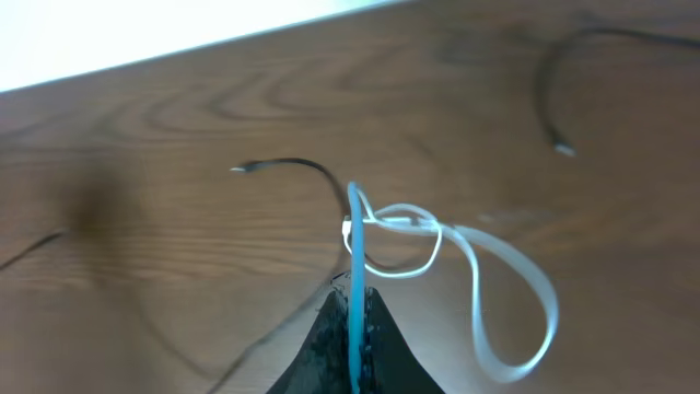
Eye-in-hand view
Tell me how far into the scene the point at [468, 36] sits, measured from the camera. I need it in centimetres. 46.7 cm
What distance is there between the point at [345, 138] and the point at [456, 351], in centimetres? 29.9 cm
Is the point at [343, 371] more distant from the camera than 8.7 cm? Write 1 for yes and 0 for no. 0
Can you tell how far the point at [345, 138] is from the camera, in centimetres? 48.5 cm
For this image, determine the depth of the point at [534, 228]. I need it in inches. 16.1 in
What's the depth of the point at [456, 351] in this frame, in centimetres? 40.7 cm
